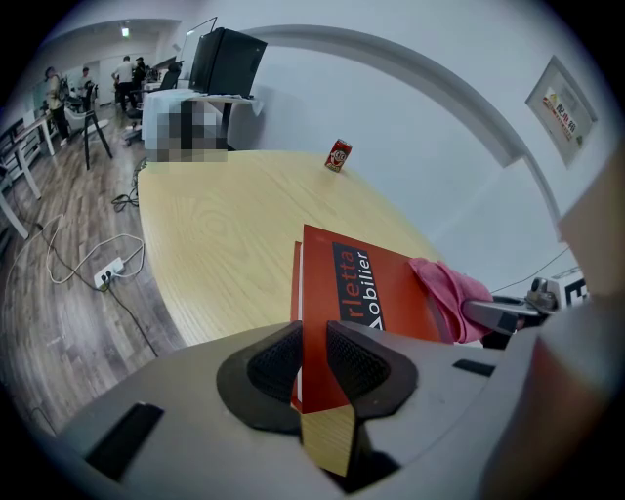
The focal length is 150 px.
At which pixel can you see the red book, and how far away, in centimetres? (376, 288), 15.6cm
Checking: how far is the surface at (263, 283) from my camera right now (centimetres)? 14.6
